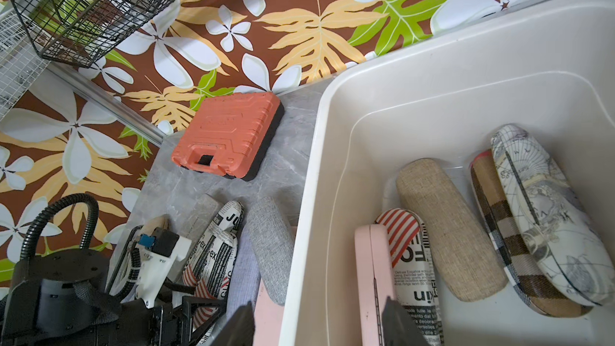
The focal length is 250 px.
Operator: Tapping the storage box located at (557, 67) on its right edge sends it which way, toward the centre or away from the centre of the image?
Robot: toward the centre
Operator: If this photo were cropped to just its right half, would most of the storage box located at (557, 67) survive the crop?
Robot: yes
